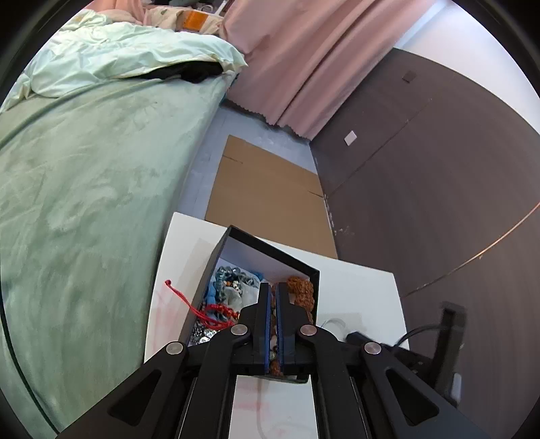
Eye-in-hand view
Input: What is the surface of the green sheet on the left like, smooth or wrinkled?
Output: Softly wrinkled
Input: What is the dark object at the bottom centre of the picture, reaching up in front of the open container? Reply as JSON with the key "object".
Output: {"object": "gripper"}
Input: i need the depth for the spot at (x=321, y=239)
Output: 104.0 cm
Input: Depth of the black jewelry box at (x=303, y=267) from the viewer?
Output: 20.1 cm
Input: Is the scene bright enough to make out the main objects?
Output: Yes, the scene is lit well enough to make out the main objects clearly.
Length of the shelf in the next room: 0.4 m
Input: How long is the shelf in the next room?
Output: The shelf in the next room is 0.4 m long.
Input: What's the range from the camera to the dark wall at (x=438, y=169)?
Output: 60.7 cm
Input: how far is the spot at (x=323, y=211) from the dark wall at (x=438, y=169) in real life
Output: 69.7 cm
